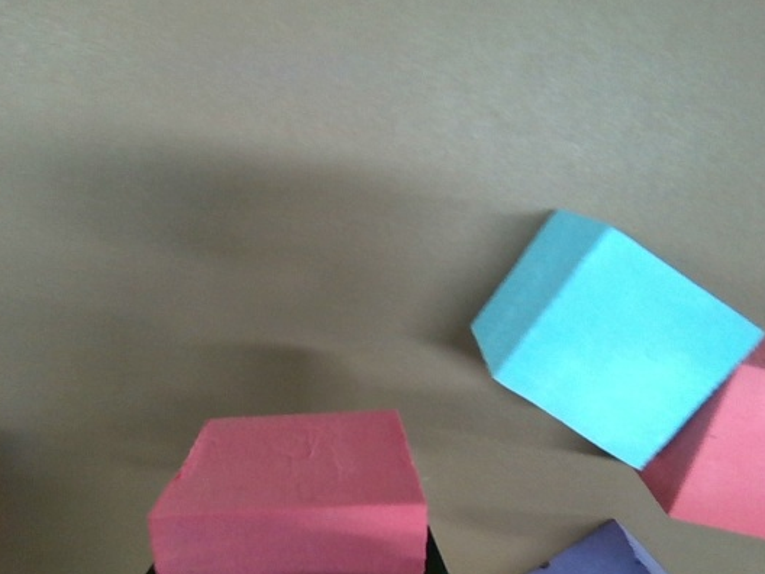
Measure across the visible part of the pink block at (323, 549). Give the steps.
True size ≈ 5.9 cm
Opposite edges: (152, 549), (425, 549)
Size in the image = 425 - 152 = 273 px
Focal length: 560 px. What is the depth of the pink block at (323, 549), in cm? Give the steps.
Distance = focal length × true size / size in the image = 560 × 5.9 / 273 = 12.1 cm
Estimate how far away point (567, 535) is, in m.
0.261
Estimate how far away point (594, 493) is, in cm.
25.3
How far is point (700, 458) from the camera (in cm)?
18.3
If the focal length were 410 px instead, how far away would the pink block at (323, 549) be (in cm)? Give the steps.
Distance = focal length × true size / size in the image = 410 × 5.9 / 273 = 8.9 cm
